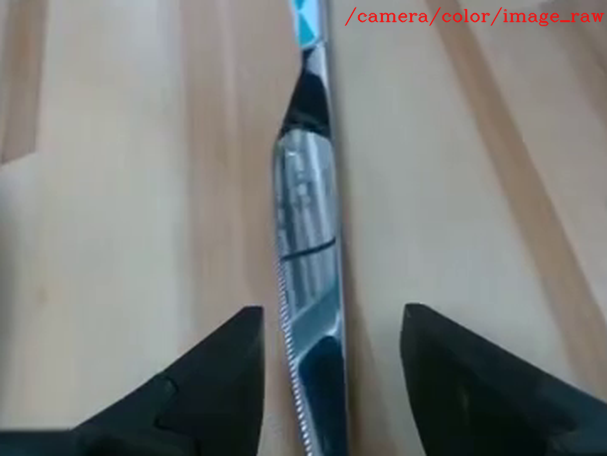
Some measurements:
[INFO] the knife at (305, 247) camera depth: 124 millimeters
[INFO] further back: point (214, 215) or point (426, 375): point (214, 215)
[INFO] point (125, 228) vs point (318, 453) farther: point (125, 228)
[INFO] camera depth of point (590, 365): 103 millimeters
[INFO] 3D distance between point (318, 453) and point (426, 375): 29 millimeters
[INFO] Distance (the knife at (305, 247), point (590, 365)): 61 millimeters
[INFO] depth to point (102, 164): 171 millimeters
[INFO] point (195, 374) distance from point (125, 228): 91 millimeters
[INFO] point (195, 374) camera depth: 74 millimeters
